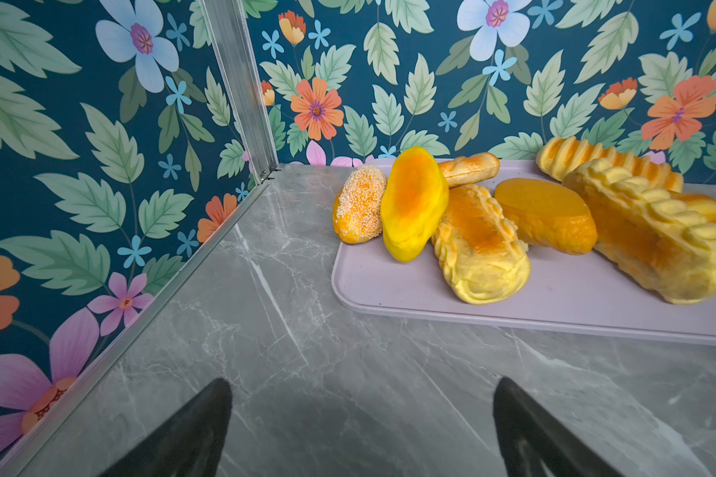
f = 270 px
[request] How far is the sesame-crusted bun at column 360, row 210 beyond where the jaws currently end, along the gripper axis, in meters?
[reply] 0.204m.
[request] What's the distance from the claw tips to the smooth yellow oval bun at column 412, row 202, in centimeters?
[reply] roughly 18.6cm
